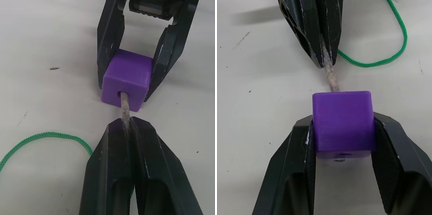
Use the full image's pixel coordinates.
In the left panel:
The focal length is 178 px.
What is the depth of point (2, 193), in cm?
10.0
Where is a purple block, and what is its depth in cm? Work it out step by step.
Pixel: (127, 79)
Edge pixels: (104, 73), (149, 86)
Size in pixels = sqrt((149 - 104)^2 + (86 - 73)^2) = 47 px
Actual size: about 3.2 cm
Distance from the camera = focal length * actual size / size in pixels = 178 * 3.2 / 47 = 12.1 cm
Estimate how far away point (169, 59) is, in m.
0.121
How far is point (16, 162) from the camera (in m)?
0.109
